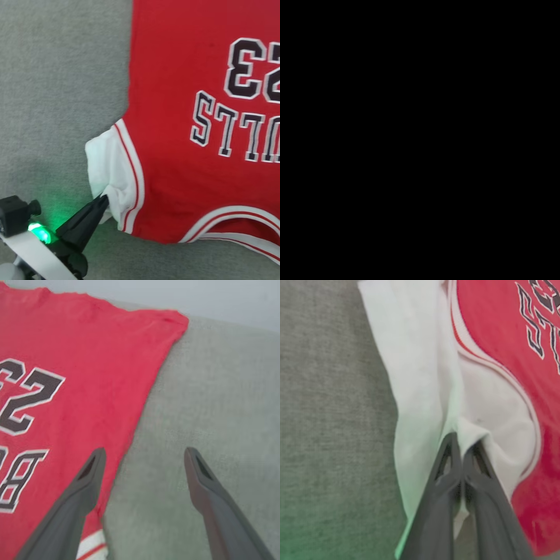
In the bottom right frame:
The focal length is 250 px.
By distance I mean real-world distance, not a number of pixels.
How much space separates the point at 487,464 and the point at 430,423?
3.0cm

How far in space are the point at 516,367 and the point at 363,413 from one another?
99 mm

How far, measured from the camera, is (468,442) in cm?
8.7

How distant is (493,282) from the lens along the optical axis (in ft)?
0.576

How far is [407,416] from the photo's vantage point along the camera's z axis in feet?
0.331

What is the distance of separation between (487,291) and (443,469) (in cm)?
13.8

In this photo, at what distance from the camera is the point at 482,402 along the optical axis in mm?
118

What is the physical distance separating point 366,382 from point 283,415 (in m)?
0.030

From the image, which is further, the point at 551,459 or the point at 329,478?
the point at 551,459

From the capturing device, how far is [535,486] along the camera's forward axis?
0.128 meters

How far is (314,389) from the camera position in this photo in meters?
0.093

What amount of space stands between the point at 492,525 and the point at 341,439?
0.059 m

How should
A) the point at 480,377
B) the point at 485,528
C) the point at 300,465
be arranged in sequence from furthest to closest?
the point at 480,377 → the point at 300,465 → the point at 485,528

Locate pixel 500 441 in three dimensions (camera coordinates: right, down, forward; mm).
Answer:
(37, 10, 115)

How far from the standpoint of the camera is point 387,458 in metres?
0.103

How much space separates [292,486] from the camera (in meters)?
0.085

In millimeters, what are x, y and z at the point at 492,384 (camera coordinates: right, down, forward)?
(36, -18, 123)

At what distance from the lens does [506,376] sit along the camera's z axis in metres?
0.127

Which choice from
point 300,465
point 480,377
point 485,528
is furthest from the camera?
point 480,377

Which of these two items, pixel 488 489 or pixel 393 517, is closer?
pixel 488 489

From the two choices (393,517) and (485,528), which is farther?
(393,517)

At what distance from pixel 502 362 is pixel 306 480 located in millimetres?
112

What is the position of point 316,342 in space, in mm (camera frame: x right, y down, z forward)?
(-37, -28, 96)
